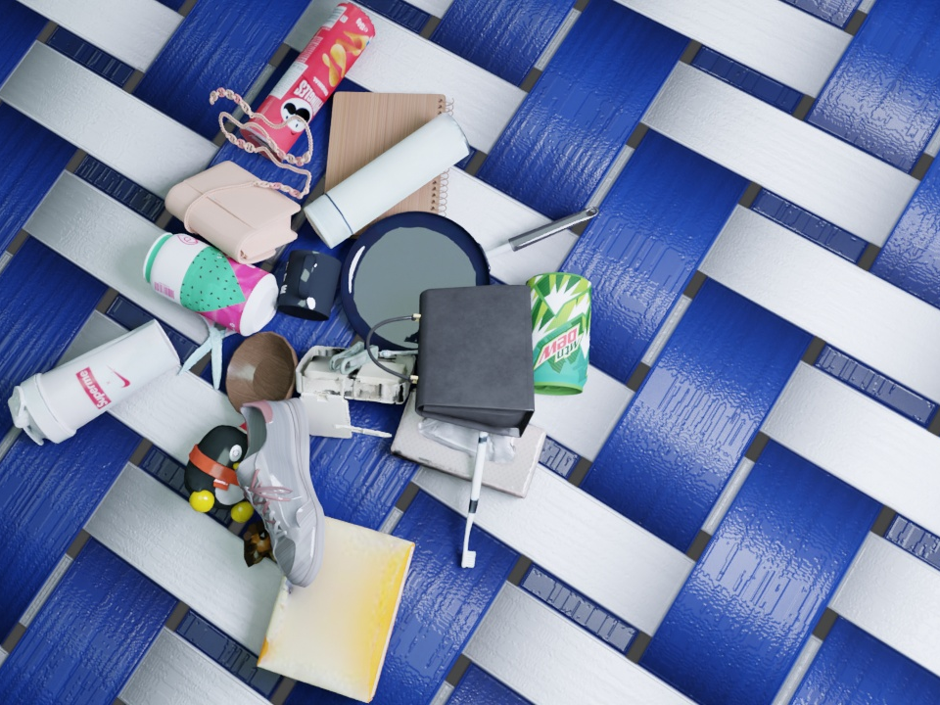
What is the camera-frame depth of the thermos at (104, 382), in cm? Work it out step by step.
Edges: (14, 425), (173, 346)
Actual size across the view ≈ 23.6 cm
Size in pixels = √((173 − 14)² + (425 − 346)²) = 178 px
Focal length ≈ 900 px
Depth = focal length × actual size / size in pixels = 900 × 23.6 / 178 = 119.3 cm
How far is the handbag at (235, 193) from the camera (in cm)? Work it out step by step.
Edges: (297, 115), (234, 259)
Actual size across the view ≈ 20.4 cm
Size in pixels = √((297 − 234)² + (259 − 115)²) = 157 px
Depth = focal length × actual size / size in pixels = 900 × 20.4 / 157 = 116.9 cm
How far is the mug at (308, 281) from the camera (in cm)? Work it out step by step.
Edges: (315, 251), (303, 319)
Actual size across the view ≈ 9.0 cm
Size in pixels = √((315 − 303)² + (319 − 251)²) = 69 px
Depth = focal length × actual size / size in pixels = 900 × 9.0 / 69 = 117.4 cm
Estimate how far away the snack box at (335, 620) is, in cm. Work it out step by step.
Edges: (361, 526), (313, 685)
Actual size across the view ≈ 20.4 cm
Size in pixels = √((361 − 313)² + (685 − 526)²) = 166 px
Depth = focal length × actual size / size in pixels = 900 × 20.4 / 166 = 110.6 cm
